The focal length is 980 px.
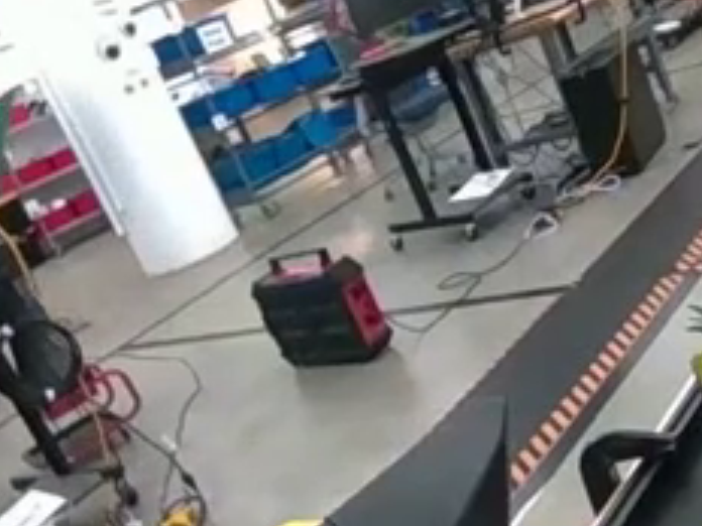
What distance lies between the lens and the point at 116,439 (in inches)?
148.18

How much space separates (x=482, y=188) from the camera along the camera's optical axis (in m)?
4.53

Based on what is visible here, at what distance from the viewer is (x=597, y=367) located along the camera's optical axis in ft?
9.00

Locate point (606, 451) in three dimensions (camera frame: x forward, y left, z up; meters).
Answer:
(0.757, -0.204, -0.151)

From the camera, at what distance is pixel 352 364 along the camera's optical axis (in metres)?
3.65

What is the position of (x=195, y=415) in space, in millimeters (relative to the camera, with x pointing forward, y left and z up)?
(3885, 565, -580)

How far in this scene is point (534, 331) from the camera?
10.456 ft

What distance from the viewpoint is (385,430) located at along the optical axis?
9.874ft

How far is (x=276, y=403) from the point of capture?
363.0 centimetres

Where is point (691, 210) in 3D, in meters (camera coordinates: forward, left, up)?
(3.526, -1.278, 0.200)

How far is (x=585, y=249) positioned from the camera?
3660 mm

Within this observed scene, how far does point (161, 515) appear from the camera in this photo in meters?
3.19

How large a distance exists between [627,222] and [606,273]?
0.48 meters
